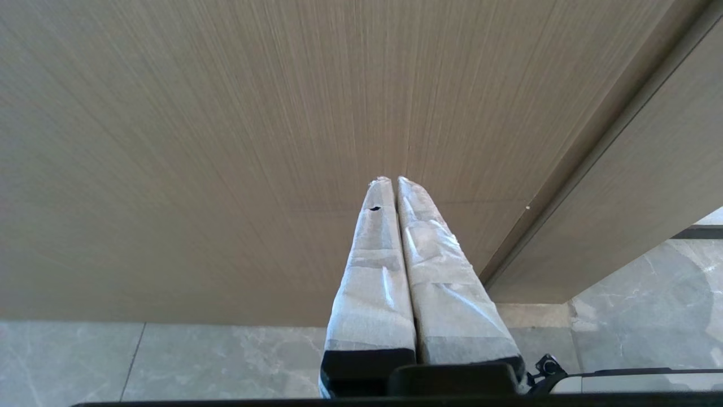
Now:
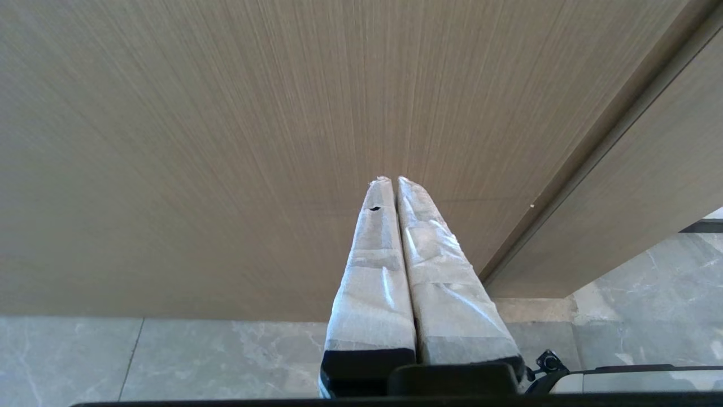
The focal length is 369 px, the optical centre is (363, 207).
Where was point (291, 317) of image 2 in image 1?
[292, 322]
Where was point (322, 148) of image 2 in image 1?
[324, 151]
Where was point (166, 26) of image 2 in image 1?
[178, 33]
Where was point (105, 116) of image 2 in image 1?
[116, 119]
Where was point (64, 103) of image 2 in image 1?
[78, 106]
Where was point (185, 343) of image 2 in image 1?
[186, 348]
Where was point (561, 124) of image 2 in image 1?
[553, 127]
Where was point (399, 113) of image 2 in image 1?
[398, 116]
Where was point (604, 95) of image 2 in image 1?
[593, 99]
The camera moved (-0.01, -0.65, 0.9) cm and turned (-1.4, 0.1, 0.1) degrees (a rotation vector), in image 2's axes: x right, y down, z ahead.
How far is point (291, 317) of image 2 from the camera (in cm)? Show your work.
In image 1: (292, 322)
Lens distortion: small
With the camera's turn undone = (292, 322) rotated by (1.4, -0.1, -0.1) degrees = (292, 312)
Disparity in y = 312 - 317 = -5 px, too small to triangulate
Depth: about 71.6 cm
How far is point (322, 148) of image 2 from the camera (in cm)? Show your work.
In image 1: (324, 151)
Lens distortion: small
With the camera's turn undone = (324, 151) rotated by (1.4, -0.1, -0.1) degrees = (323, 142)
Disparity in y = 142 - 148 = -6 px, too small to triangulate
Depth: about 25.8 cm
